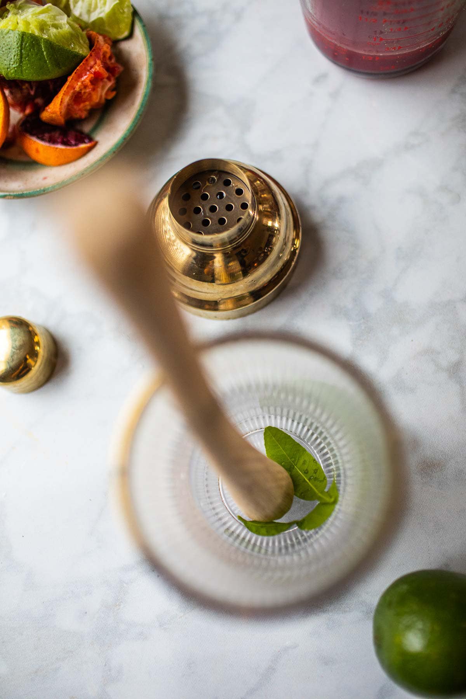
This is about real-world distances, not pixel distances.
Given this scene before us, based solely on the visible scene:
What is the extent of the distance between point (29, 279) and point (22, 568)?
10.3 inches

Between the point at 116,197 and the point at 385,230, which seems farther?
the point at 385,230

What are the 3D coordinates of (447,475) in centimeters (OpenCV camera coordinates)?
(18, 10, 47)

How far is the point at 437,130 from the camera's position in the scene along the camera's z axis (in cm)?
52

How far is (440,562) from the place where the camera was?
452mm

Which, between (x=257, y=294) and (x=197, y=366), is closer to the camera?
(x=197, y=366)

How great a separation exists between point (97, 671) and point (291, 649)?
16cm

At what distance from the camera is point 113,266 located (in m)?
0.29

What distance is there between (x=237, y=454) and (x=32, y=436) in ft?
0.69

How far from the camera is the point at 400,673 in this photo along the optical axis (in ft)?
1.23

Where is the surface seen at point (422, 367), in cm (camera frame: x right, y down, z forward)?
(16, 2, 49)

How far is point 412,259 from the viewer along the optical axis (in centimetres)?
50

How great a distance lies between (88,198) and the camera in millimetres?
365

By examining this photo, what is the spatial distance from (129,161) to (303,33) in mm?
209

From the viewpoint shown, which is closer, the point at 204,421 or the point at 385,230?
the point at 204,421

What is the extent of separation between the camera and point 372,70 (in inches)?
20.2

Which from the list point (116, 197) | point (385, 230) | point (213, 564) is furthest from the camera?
point (385, 230)

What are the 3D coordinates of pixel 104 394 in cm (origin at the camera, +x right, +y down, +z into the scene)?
(-11, 4, 51)

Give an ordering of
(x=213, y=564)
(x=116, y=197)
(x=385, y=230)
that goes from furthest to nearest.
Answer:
(x=385, y=230), (x=213, y=564), (x=116, y=197)

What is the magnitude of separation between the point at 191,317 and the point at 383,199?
205mm

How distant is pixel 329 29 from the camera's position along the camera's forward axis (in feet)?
1.57

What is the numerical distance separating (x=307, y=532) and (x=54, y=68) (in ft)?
1.42

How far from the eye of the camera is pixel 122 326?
1.69 feet
